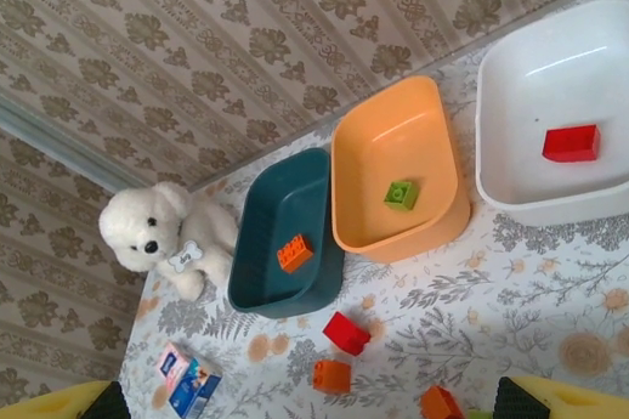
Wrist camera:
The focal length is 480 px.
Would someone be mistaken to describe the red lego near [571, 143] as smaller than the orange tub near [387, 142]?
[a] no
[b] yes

[a] no

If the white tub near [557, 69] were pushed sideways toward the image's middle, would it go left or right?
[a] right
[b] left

[b] left

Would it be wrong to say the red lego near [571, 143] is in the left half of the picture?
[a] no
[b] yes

[b] yes

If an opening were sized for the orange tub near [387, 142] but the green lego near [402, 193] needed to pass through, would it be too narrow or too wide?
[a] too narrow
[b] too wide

[b] too wide

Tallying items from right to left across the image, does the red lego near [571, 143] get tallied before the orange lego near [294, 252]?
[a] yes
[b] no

[a] yes

